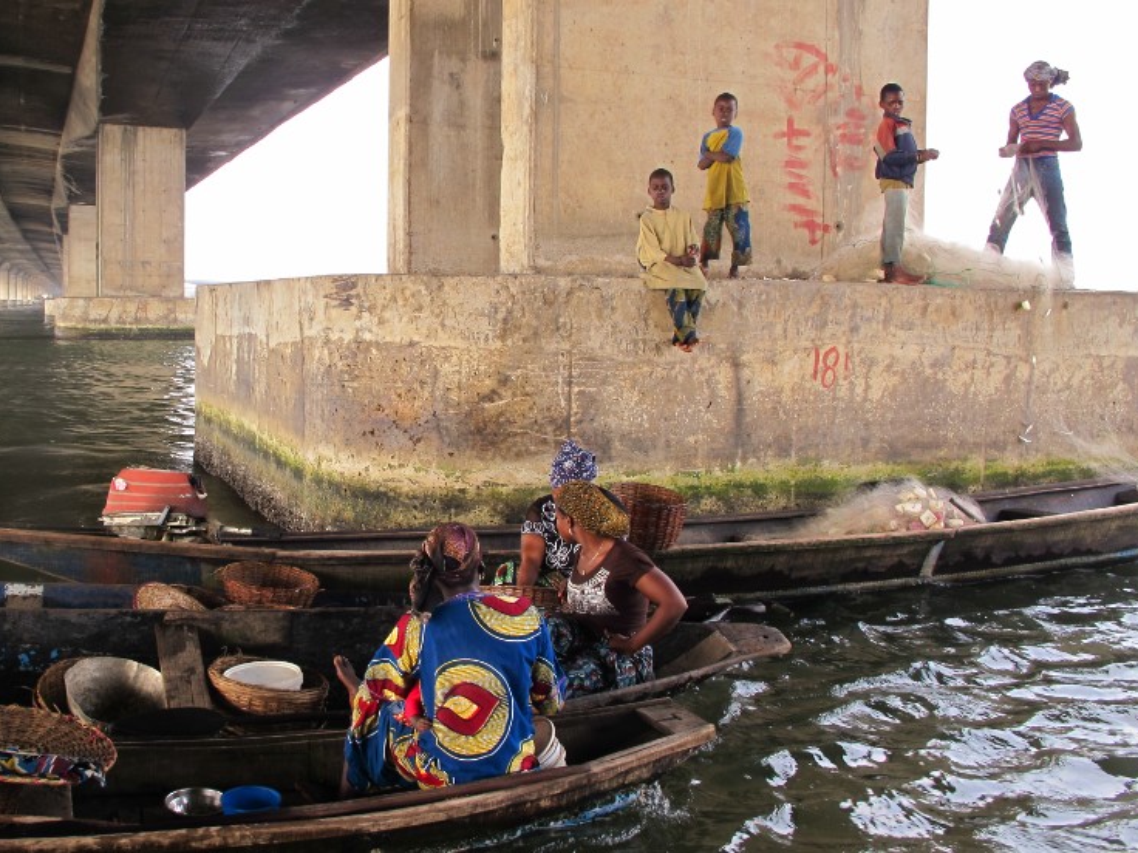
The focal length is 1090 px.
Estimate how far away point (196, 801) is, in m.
4.348
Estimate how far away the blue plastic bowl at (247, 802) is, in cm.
419.5
